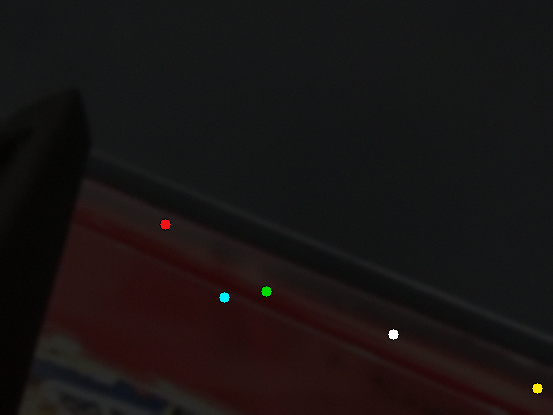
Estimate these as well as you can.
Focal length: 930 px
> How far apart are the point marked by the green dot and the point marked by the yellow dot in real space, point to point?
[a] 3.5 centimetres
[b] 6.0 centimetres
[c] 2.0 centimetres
b
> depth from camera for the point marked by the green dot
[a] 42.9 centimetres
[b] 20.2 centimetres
b
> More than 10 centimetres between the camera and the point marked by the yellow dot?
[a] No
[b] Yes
b
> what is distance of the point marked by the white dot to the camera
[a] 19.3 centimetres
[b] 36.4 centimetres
a
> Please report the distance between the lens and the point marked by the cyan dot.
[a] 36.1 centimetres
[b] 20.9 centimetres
b
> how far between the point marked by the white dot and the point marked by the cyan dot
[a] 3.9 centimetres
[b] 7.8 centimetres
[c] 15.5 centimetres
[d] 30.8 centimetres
a
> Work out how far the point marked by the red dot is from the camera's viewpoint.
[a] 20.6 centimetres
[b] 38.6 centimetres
a
